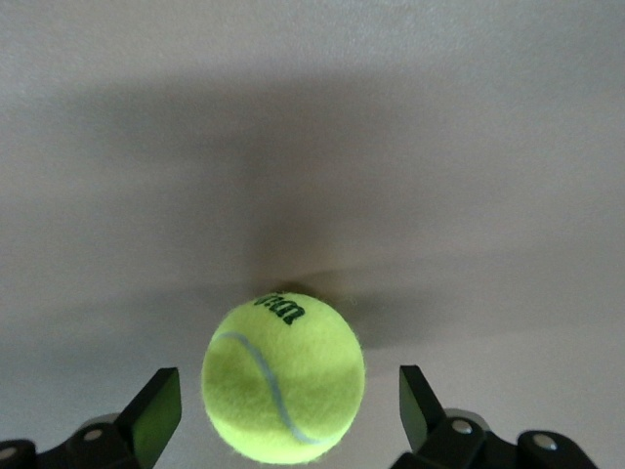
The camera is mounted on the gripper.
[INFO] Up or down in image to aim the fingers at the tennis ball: up
